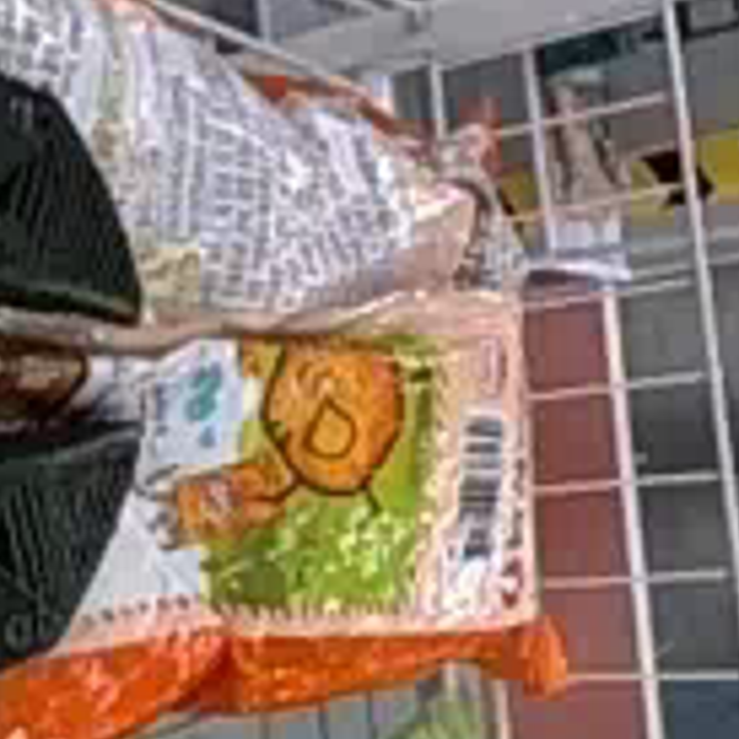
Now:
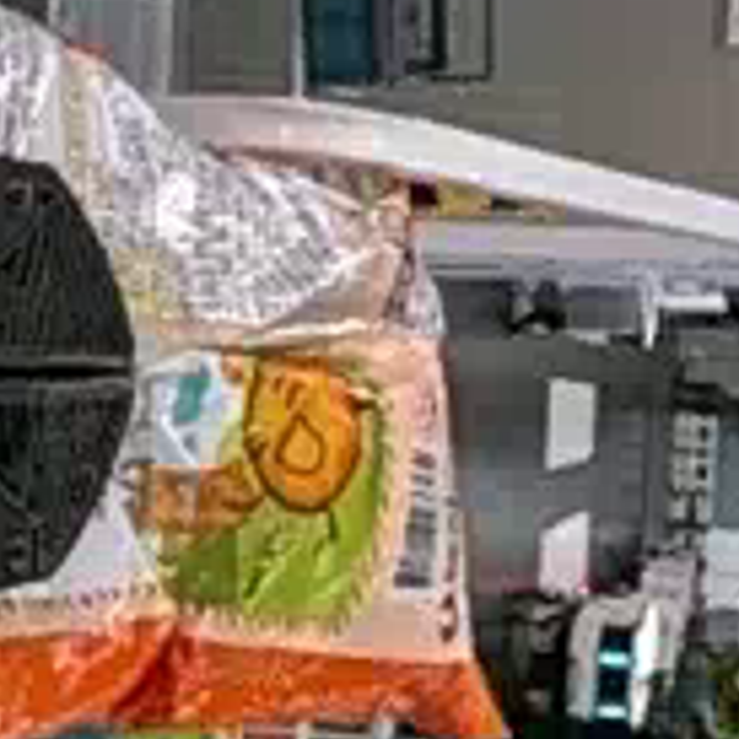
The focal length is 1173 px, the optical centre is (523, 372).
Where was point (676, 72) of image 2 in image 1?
out of view
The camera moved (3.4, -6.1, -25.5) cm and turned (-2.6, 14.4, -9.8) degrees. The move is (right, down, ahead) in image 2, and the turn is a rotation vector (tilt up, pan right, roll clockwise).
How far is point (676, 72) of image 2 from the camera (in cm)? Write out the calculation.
Same point in image 1: out of view, so can't triangulate
Depth by eye: about 220.5 cm
